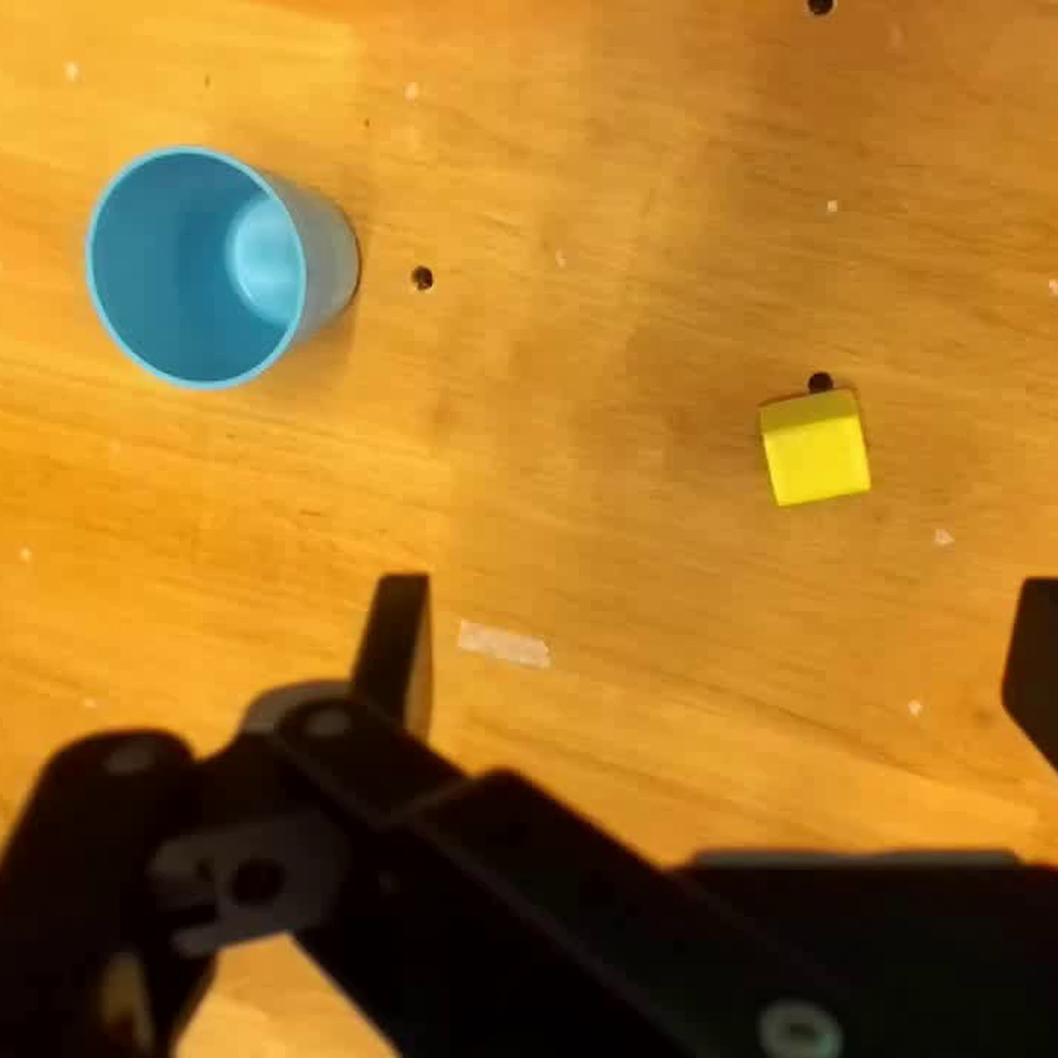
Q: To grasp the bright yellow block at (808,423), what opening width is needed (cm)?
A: 3.1 cm or so.
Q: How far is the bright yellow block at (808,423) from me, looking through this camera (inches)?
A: About 13.6 in from the camera.
